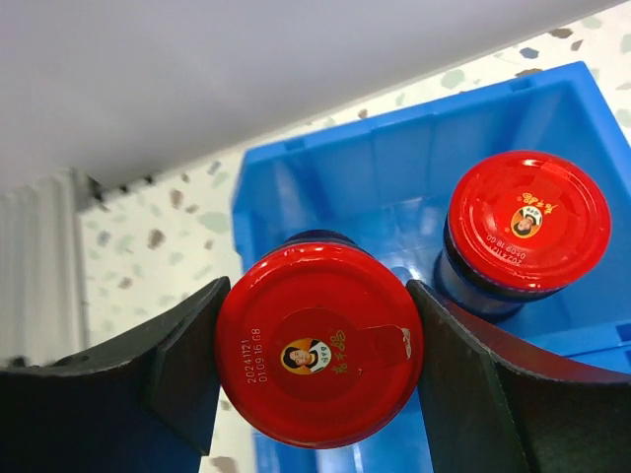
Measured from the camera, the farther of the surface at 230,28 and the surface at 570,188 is the surface at 230,28.
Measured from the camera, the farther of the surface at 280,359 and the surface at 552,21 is the surface at 552,21.
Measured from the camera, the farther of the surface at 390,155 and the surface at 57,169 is the surface at 57,169.
